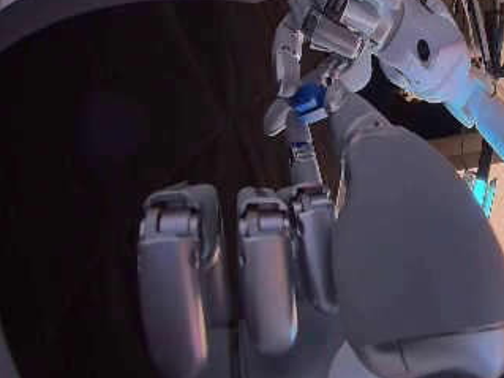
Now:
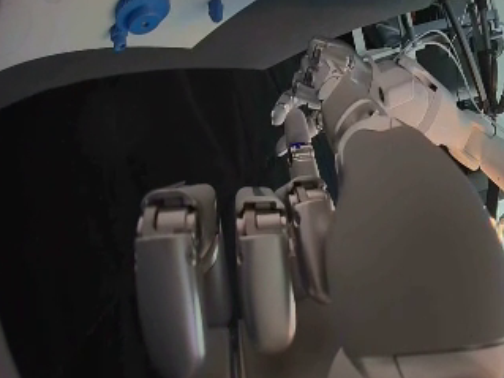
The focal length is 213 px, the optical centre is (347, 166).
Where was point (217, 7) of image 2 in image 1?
out of view
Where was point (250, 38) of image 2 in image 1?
out of view
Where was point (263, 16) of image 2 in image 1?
out of view
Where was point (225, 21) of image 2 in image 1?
out of view
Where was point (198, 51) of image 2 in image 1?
out of view
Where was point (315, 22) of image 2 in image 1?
out of view
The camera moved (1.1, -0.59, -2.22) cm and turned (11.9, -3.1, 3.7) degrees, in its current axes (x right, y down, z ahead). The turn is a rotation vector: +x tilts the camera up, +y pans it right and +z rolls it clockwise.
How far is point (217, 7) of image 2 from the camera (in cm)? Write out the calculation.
In image 1: out of view, so can't triangulate
Depth ≈ 21.0 cm
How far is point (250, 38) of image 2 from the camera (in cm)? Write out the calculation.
In image 1: out of view, so can't triangulate
Depth ≈ 40.4 cm
